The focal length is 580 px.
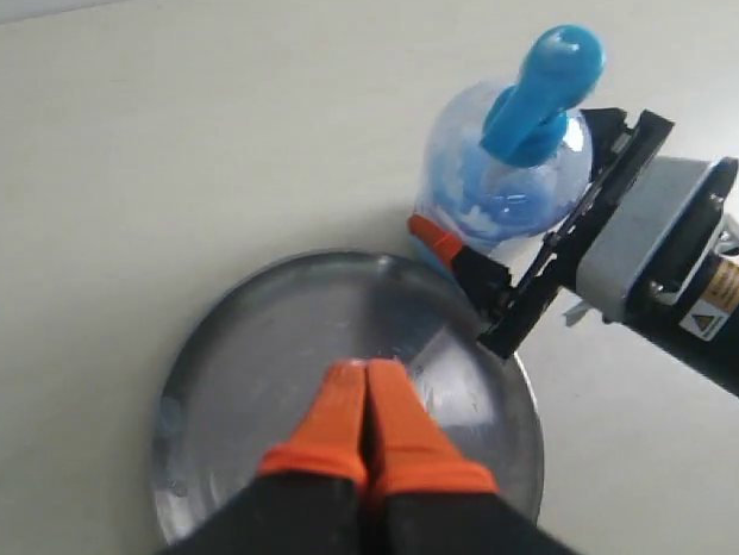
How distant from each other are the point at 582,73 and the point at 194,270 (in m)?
0.30

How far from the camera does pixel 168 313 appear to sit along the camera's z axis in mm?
404

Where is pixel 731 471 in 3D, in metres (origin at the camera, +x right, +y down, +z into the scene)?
(0.268, 0.143, 0.448)

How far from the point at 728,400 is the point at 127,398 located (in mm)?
444

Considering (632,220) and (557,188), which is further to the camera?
(557,188)

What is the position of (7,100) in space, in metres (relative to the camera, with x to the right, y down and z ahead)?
(-0.273, -0.133, 0.438)

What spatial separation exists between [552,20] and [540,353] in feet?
1.15

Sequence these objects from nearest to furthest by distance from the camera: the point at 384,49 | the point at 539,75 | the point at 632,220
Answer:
the point at 539,75 → the point at 632,220 → the point at 384,49

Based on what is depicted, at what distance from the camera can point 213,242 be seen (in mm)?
430

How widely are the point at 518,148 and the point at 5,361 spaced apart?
0.34 metres

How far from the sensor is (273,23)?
0.52 m

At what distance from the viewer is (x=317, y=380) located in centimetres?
40.5

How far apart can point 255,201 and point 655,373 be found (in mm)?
337

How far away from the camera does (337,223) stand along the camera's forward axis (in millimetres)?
456

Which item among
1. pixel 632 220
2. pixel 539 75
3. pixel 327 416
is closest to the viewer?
pixel 327 416

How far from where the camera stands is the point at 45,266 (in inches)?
15.73

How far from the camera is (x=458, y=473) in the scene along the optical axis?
0.08 metres

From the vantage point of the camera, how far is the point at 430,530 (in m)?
0.07

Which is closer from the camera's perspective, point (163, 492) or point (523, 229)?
point (523, 229)

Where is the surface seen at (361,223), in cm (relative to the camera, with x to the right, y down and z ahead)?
(-0.7, -4.3, 46.0)

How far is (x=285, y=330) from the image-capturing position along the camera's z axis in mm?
411

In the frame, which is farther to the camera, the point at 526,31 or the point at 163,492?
the point at 526,31

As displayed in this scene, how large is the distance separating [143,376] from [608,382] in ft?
1.10
